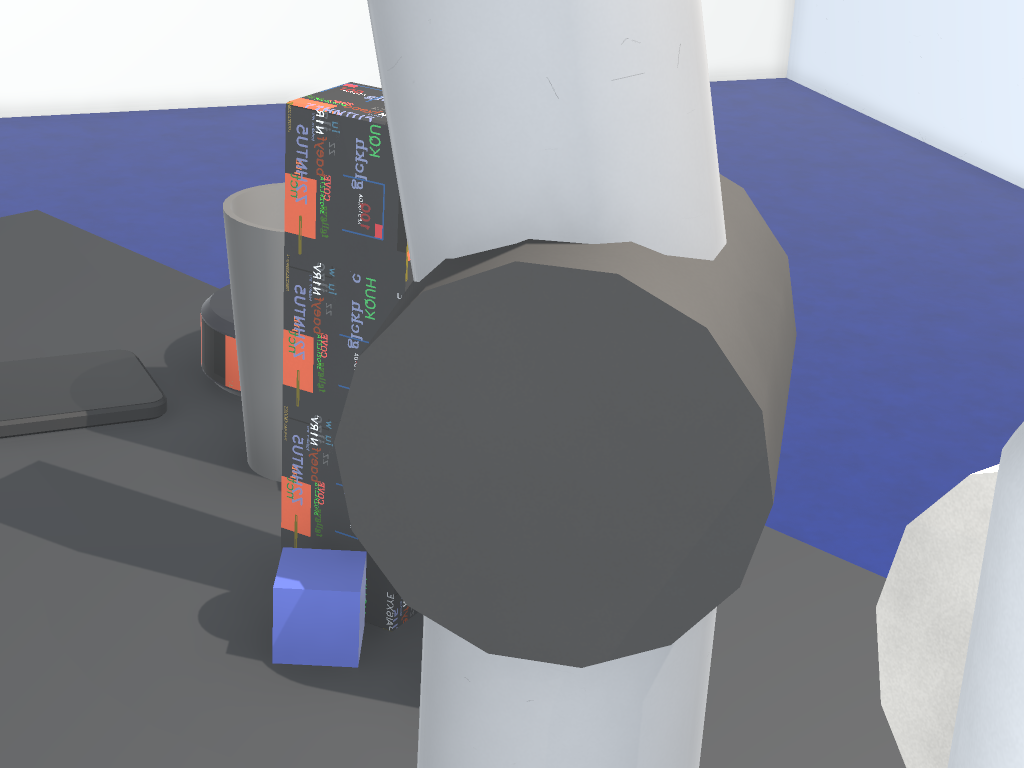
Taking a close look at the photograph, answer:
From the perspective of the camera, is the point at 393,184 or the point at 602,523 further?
the point at 393,184

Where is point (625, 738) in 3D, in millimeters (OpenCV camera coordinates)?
(26, 81, 439)

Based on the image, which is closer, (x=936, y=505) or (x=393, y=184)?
(x=936, y=505)

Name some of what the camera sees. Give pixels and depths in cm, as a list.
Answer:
- cube [319, 607]: 66.0 cm

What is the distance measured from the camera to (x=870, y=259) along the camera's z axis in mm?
3361

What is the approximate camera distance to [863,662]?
0.69 m

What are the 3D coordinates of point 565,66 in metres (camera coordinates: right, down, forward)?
(0.011, -0.063, 0.379)

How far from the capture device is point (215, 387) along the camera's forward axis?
0.89 meters

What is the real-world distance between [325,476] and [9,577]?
0.13 m

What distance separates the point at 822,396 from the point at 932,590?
2.36 m

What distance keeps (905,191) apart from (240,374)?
3.12 m

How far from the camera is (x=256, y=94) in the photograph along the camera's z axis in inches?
160.81

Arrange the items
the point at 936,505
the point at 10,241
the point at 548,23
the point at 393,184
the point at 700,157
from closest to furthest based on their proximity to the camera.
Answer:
1. the point at 548,23
2. the point at 700,157
3. the point at 936,505
4. the point at 393,184
5. the point at 10,241

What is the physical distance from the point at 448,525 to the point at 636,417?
0.05 meters

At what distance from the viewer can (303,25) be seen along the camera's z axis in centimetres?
406.8

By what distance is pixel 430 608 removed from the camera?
16.20 inches

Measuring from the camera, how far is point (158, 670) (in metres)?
0.66

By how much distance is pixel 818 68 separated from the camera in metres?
4.47
